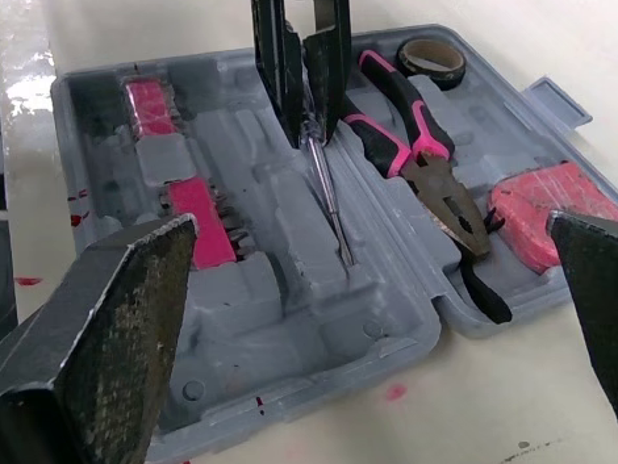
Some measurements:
Point column 186, row 149 appears at a camera distance of 23.9 cm.
Looking through the camera, the tape roll @ column 434, row 57 is about 31.8 cm away.
Out of point column 317, row 220 and point column 463, row 101, closest to the camera is point column 317, row 220.
Of point column 328, row 113 and point column 477, row 129, the more distant from the viewpoint is point column 477, row 129.
The direct distance between point column 477, row 129 and the tape roll @ column 434, row 57 works out to 6.2 cm.
The distance between the lens and point column 212, row 192 is 22.8 cm.
From the lens, point column 224, row 263 is about 20.1 cm away.
